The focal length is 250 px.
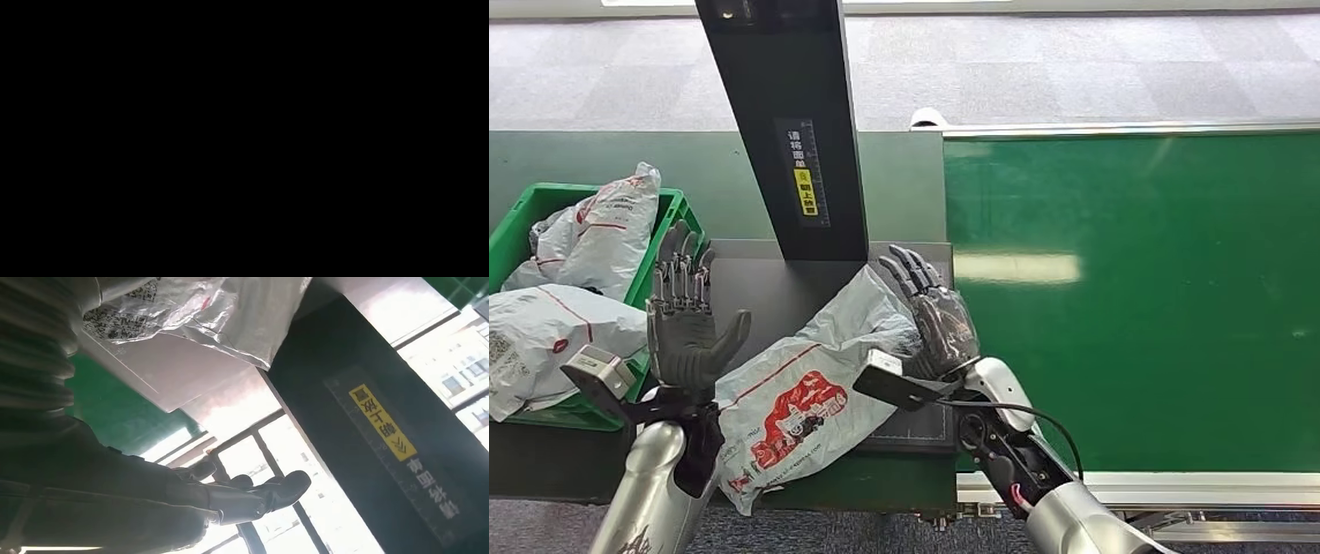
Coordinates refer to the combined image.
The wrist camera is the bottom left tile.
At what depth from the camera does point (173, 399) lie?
289 millimetres

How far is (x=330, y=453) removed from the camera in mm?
306

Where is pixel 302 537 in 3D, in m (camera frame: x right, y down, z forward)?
(0.517, 1.053, 2.189)

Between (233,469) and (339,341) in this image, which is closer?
(339,341)

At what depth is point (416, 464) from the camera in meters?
0.292

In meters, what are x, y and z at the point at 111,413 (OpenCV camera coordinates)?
(-0.197, -0.008, 0.368)

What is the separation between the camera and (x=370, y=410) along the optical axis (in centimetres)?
31.5

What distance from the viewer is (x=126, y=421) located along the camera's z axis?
1.324ft

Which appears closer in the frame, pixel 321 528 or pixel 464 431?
pixel 464 431

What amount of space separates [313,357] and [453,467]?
0.212m

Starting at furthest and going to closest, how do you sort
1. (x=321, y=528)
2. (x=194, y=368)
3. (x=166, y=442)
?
(x=321, y=528) → (x=166, y=442) → (x=194, y=368)

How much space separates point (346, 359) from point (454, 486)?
0.197 metres

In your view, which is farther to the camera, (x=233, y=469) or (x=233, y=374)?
(x=233, y=469)

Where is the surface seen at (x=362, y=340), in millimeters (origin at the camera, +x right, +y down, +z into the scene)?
(164, -107, 340)

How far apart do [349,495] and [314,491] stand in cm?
208.4

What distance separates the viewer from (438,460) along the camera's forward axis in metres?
0.290

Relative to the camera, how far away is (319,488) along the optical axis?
223.1 cm

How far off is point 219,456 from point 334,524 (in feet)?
3.859

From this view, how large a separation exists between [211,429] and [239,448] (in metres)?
1.833

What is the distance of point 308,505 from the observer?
2.219m

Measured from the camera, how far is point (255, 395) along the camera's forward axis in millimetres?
453

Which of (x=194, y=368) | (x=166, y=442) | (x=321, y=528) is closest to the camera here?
(x=194, y=368)

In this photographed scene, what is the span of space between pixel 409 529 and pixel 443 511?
43 mm
